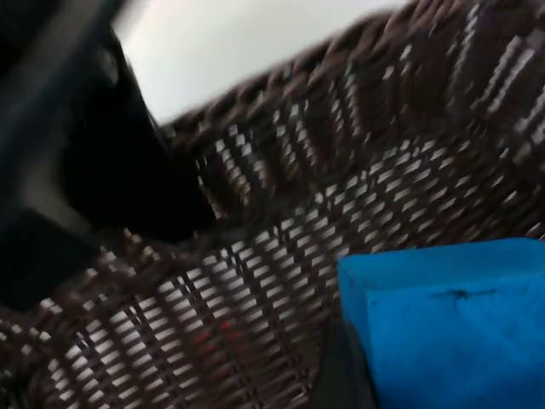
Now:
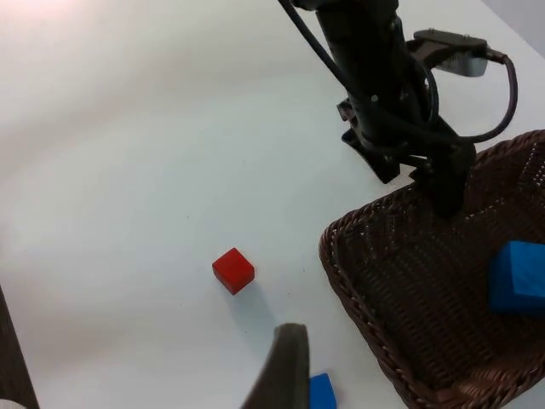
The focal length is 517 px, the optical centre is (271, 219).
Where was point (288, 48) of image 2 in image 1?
out of view
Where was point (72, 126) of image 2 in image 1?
out of view
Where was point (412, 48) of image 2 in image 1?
out of view
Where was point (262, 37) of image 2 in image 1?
out of view
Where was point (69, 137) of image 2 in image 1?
out of view
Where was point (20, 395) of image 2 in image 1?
out of view
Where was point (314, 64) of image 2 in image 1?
out of view
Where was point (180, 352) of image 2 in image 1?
out of view
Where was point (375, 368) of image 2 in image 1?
out of view
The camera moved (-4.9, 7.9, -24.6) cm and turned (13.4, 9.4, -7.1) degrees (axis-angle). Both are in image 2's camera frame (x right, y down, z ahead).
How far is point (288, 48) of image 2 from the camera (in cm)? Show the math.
Match in image 1: out of view, so can't triangulate
Depth ≈ 66.5 cm
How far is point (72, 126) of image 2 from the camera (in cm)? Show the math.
Match in image 1: out of view, so can't triangulate
Depth ≈ 59.6 cm
